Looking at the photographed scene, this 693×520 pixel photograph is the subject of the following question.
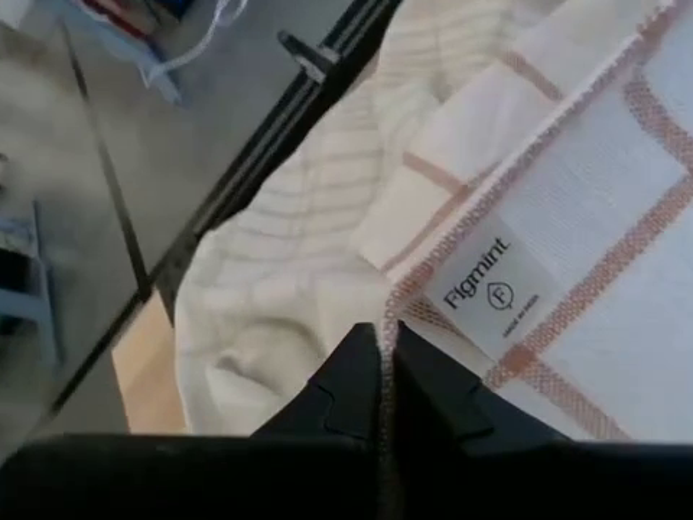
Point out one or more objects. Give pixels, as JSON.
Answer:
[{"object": "small label", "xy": [488, 293]}]

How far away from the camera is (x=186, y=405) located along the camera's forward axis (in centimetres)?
30.3

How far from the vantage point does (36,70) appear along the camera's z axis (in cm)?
364.1

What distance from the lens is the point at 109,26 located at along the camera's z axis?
6.834 feet

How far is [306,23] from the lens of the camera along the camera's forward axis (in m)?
1.698

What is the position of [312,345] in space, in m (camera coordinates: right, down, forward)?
(-0.018, 0.045, 0.246)

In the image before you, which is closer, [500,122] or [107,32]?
[500,122]

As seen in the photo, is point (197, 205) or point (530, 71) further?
point (197, 205)

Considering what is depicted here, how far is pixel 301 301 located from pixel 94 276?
225.4cm

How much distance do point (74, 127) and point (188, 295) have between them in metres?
3.108

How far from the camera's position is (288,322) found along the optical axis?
0.261 m

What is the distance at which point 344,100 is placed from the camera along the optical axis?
34.7cm

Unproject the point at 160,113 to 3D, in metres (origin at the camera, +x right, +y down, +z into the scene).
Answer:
(-0.895, -0.705, 2.202)

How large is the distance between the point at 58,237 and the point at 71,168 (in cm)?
45.4

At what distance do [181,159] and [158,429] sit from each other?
5.782ft

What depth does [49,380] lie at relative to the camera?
2.174 metres

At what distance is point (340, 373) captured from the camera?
0.077 meters
